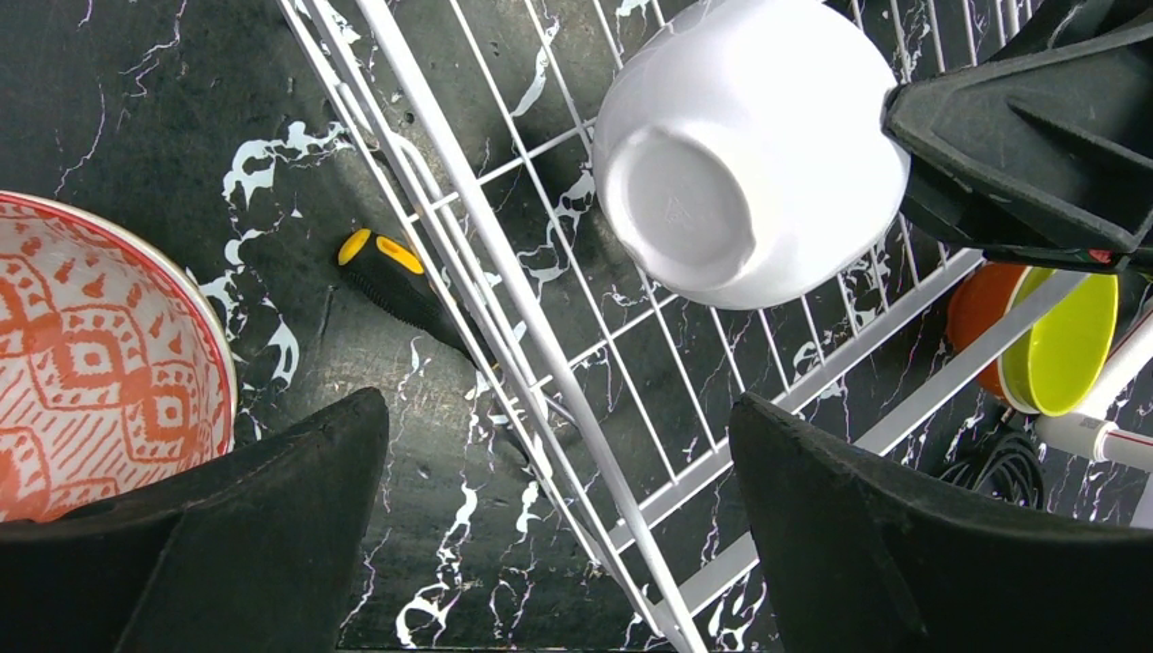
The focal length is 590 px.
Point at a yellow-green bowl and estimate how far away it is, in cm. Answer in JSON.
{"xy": [1069, 348], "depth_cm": 40.6}
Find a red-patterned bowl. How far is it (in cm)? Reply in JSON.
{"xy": [80, 367], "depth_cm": 19.2}
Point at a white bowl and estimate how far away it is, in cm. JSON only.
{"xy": [741, 150], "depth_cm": 15.6}
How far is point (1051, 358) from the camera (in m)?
0.407
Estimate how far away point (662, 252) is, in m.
0.185
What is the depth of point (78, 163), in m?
0.207
